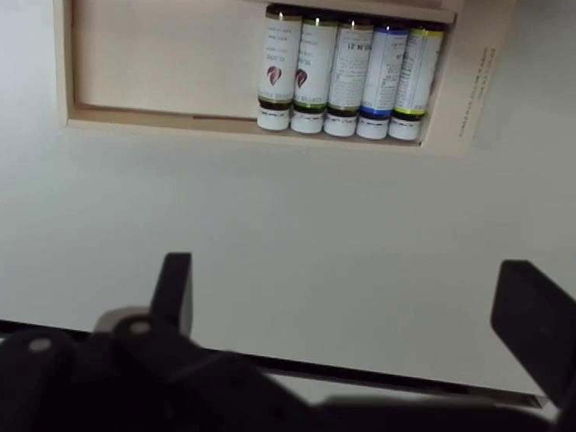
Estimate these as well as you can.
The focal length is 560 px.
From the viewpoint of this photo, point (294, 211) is 17.6in away.
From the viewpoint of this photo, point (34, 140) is 14.8in away.
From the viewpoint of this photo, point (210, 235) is 17.4in away.
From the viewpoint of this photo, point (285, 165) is 16.8in away.
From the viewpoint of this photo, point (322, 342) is 20.4in away.
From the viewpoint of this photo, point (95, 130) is 15.1in away.
